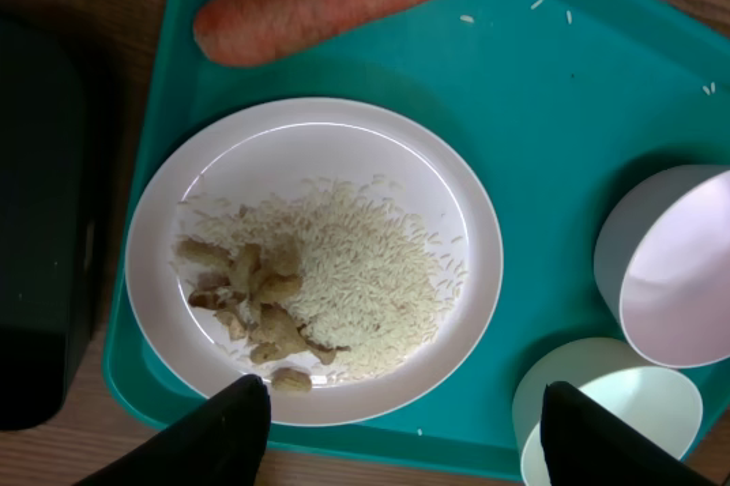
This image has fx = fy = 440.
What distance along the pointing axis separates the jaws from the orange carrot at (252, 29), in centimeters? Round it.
Something like 12 cm.
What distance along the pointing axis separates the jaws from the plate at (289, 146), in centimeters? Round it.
Something like 14 cm.
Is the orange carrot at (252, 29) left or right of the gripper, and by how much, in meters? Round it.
That's 0.06 m left.
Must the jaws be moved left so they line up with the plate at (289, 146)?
yes
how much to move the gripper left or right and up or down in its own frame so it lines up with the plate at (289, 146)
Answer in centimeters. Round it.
Move the gripper 6 cm left and 2 cm up.
